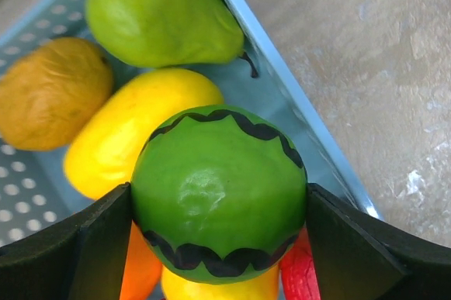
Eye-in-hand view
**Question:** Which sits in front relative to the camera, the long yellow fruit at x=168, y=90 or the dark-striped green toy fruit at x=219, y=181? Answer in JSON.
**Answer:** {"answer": "dark-striped green toy fruit"}

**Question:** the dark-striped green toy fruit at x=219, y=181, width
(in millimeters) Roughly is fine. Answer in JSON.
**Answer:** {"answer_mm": 68}

